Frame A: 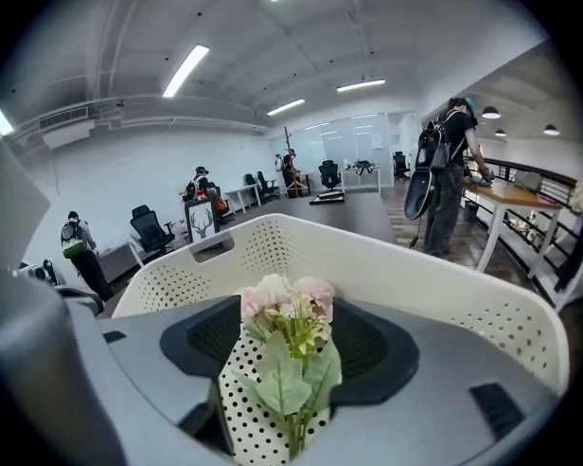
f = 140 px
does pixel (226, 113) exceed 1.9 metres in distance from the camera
yep
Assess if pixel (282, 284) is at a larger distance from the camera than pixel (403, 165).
nope
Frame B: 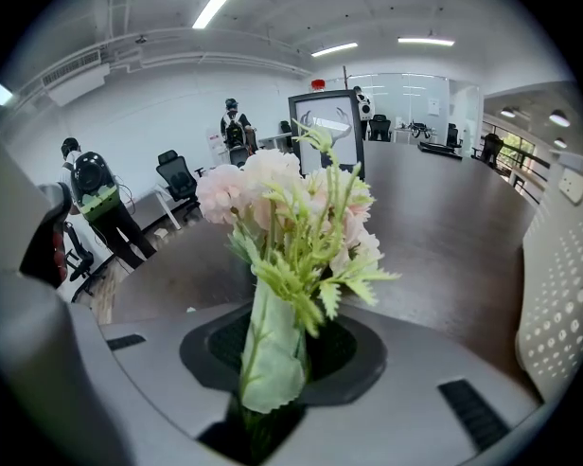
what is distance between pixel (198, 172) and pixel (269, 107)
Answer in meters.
roughly 3.02 metres
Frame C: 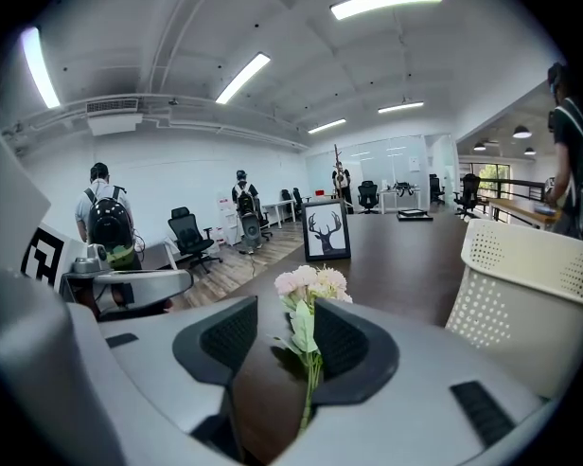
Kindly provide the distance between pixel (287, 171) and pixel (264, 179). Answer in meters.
Around 1.22 metres, point to point.
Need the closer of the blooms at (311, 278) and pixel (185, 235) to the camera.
It's the blooms at (311, 278).
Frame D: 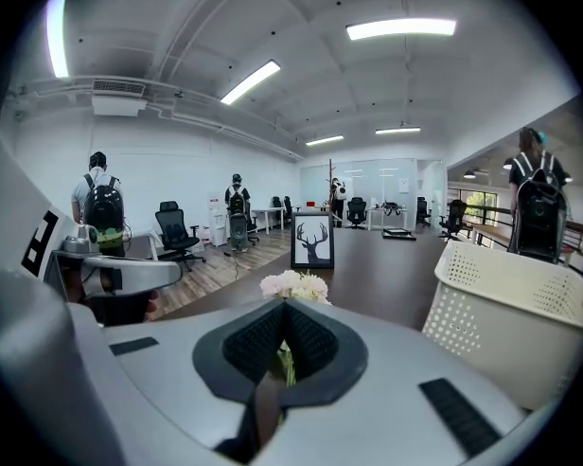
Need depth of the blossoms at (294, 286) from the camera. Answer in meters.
Roughly 0.25 metres from the viewpoint.
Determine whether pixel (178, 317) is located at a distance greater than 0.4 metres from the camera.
nope
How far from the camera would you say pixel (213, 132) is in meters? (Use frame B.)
It's about 2.54 metres away.
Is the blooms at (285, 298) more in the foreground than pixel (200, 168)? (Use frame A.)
yep
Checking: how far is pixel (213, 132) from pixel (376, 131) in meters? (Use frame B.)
That's roughly 3.82 metres.
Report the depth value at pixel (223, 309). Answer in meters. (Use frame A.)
About 0.07 metres.
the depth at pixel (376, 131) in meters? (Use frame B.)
Around 2.75 metres.
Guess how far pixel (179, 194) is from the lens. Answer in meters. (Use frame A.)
2.88 metres.
